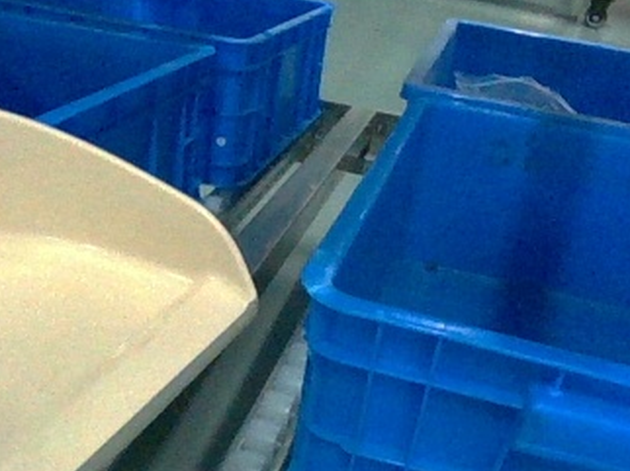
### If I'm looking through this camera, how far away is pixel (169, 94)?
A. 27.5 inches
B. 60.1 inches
A

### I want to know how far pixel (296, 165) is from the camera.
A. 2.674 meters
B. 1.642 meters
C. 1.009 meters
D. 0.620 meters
C

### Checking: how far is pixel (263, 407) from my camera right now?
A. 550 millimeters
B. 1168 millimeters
A

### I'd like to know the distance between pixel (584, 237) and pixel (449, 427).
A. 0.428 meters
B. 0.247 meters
A

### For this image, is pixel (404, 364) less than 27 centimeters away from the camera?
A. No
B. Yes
A

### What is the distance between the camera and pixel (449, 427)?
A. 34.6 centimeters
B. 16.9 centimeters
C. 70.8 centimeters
A

